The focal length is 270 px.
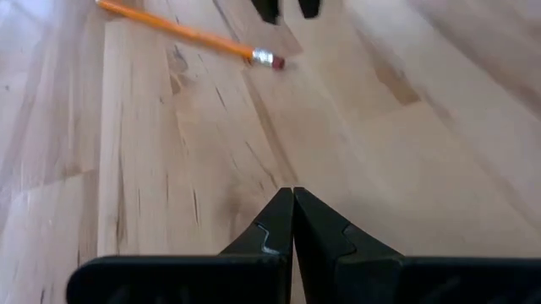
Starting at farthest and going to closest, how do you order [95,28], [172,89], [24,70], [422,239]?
1. [95,28]
2. [24,70]
3. [172,89]
4. [422,239]

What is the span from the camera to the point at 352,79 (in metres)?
0.161

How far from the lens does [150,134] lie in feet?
0.497

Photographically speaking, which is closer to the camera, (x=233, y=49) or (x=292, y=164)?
(x=292, y=164)

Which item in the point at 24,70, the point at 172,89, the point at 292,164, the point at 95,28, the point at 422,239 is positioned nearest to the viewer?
the point at 422,239

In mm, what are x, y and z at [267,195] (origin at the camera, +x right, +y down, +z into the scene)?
(-2, 19, 126)

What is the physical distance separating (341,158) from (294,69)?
0.225ft

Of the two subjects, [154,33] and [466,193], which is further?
[154,33]

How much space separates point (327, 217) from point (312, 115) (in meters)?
0.082

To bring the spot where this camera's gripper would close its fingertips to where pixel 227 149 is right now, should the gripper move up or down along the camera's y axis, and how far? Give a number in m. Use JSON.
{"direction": "up", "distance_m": 0.021}

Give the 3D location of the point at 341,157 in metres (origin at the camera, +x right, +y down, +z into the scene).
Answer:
(0.034, 0.002, 0.134)

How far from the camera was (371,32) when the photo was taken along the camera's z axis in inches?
7.20

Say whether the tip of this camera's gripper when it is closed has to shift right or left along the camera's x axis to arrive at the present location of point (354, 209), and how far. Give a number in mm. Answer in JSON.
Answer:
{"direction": "right", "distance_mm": 26}

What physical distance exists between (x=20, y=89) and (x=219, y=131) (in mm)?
148

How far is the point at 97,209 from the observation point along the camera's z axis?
5.11 inches

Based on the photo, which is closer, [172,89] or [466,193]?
[466,193]

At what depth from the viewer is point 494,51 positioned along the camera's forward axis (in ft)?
0.536

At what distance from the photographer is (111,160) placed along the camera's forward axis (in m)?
0.145

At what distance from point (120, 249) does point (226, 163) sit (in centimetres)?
6.0

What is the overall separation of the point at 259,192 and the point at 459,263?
0.318 ft

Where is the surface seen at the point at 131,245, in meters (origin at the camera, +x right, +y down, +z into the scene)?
(-0.062, 0.040, 0.119)

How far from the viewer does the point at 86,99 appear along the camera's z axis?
172 millimetres

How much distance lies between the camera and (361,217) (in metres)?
0.117

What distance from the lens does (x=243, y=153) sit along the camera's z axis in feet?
0.459

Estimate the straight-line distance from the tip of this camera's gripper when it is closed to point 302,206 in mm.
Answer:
24

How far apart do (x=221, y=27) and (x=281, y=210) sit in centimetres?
16.7

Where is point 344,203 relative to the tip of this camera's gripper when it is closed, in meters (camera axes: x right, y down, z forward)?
(0.022, 0.003, 0.011)
